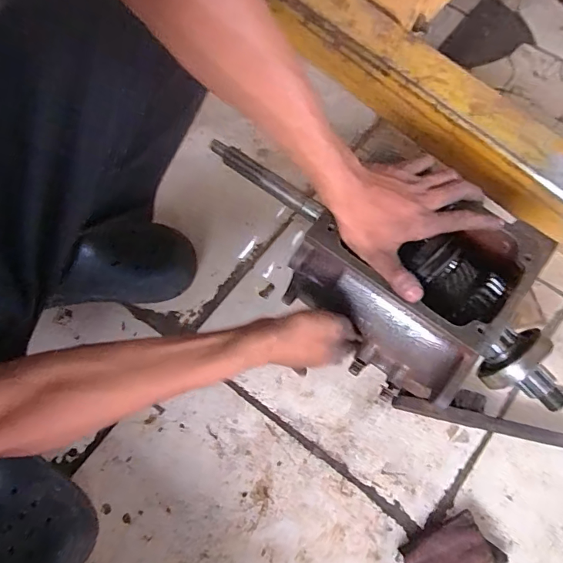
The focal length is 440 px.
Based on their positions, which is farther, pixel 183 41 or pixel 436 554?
pixel 436 554

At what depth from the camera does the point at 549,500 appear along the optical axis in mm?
553

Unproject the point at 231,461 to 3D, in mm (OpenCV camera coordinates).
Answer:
(-66, 238, 549)

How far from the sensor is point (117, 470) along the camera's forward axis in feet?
1.749

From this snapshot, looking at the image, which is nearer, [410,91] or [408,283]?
[408,283]

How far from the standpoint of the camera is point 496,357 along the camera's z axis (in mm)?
478

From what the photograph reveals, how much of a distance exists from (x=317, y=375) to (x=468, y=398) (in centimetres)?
19.7

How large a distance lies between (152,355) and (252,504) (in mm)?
278

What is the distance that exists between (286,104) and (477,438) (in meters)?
0.480

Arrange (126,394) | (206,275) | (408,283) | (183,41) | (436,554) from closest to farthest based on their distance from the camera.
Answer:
1. (183,41)
2. (126,394)
3. (408,283)
4. (436,554)
5. (206,275)

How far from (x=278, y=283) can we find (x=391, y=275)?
268mm

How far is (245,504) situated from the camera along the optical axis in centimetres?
52.8

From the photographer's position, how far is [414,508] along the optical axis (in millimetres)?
540

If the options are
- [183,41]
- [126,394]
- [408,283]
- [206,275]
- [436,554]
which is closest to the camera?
[183,41]

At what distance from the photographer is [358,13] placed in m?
0.646

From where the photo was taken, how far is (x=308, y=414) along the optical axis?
581 mm

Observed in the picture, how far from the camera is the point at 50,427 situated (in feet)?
1.051

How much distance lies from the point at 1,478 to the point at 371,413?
458mm

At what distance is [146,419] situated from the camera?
0.565m

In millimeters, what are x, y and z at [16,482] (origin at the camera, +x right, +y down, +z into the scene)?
(-300, 227, 454)

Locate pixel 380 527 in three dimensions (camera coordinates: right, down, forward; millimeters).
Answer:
(124, 311, 526)

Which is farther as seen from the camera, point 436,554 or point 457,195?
point 436,554

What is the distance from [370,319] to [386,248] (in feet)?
0.250
